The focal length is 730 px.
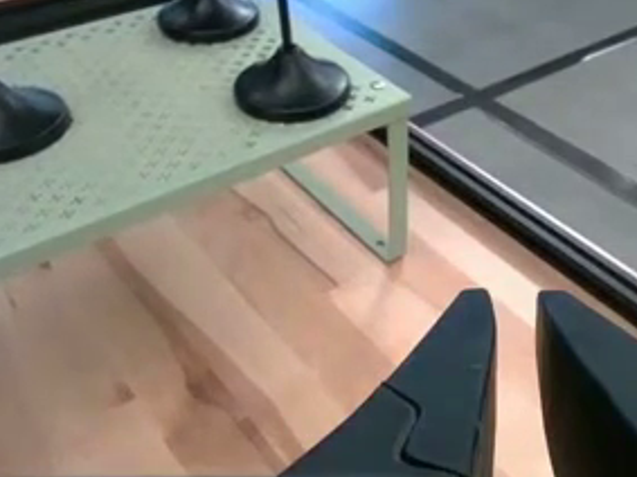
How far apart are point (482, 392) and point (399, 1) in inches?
116.80

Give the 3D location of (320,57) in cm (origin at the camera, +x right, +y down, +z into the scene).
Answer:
(0.3, -11.7, 47.5)

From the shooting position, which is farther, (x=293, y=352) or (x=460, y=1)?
(x=460, y=1)

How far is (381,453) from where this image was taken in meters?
0.062

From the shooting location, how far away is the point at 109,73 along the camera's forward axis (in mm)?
480

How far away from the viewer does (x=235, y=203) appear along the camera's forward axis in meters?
0.594

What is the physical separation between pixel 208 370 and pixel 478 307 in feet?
1.280

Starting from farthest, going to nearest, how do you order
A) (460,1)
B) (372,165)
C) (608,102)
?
1. (460,1)
2. (608,102)
3. (372,165)

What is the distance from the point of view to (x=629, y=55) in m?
2.430

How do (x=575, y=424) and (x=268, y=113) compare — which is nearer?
(x=575, y=424)

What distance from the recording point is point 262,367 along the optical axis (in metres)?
0.467

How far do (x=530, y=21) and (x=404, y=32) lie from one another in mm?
494

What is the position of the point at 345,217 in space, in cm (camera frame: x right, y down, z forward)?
(2.3, -1.7, 56.3)

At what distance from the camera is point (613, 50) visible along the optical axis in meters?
2.452

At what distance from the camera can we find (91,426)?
0.448 metres

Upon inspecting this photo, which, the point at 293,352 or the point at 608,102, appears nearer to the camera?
the point at 293,352

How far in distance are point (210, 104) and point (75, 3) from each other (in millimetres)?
526

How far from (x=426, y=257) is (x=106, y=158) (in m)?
0.230

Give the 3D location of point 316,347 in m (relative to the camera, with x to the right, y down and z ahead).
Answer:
(0.001, 0.068, 0.475)

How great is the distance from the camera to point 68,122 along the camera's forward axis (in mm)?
434

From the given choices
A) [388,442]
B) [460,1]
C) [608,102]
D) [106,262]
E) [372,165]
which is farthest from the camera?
[460,1]

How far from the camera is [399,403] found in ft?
0.233

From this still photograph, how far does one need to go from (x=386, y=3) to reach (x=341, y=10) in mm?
188
